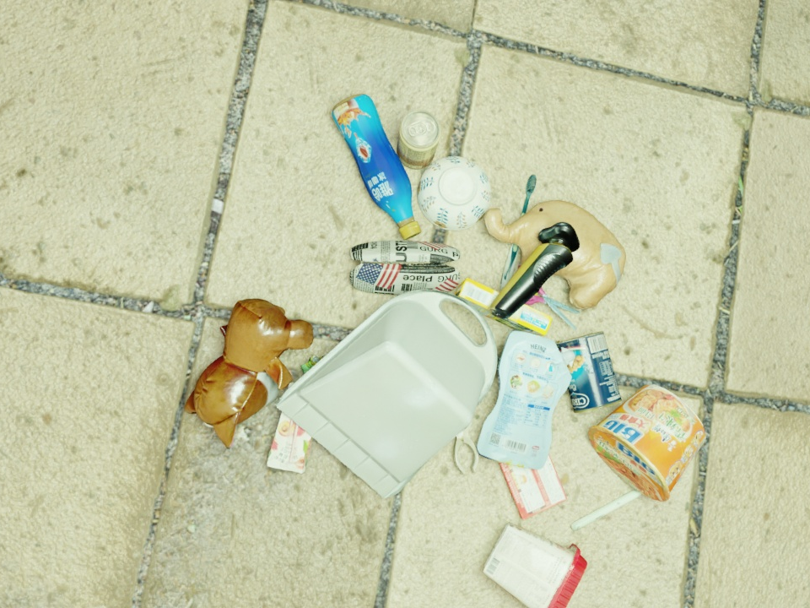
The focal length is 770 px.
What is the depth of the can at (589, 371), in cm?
116.6
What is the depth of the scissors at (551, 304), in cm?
118.2
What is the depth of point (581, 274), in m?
1.130
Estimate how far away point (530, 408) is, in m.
1.103
